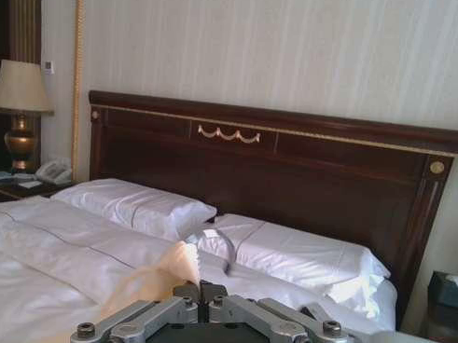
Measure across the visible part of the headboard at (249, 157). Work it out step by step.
Actual size ≈ 194.0 cm
Endpoints: (90, 100), (432, 223)
Size in the image = sqrt((432 - 90)^2 + (223 - 100)^2) = 363 px
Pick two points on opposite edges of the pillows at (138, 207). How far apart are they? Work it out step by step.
Actual size ≈ 79.4 cm
Endpoints: (66, 188), (201, 225)
Size in the image = sqrt((201 - 66)^2 + (225 - 188)^2) = 140 px
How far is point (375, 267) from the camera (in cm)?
149.0
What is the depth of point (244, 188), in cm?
189.1
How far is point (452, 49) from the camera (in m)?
1.385
